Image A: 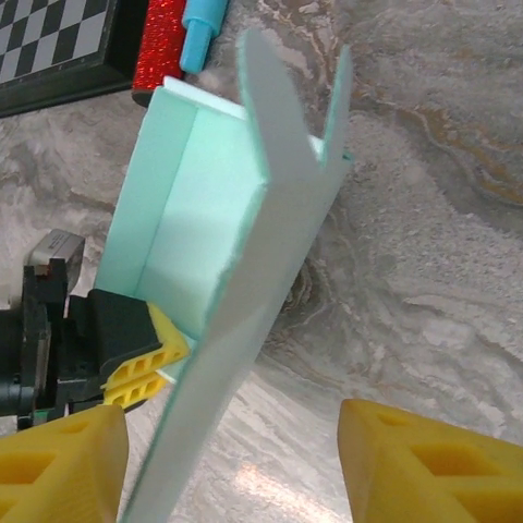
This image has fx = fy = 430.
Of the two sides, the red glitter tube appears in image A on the left.
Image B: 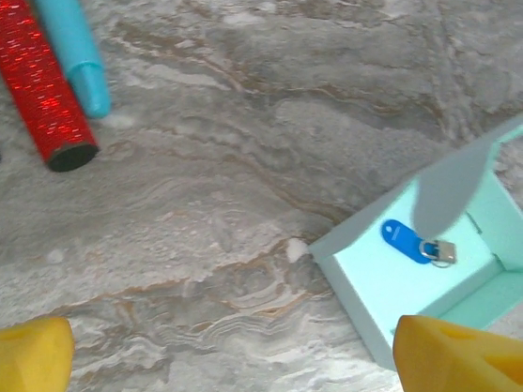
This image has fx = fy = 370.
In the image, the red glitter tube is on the left.
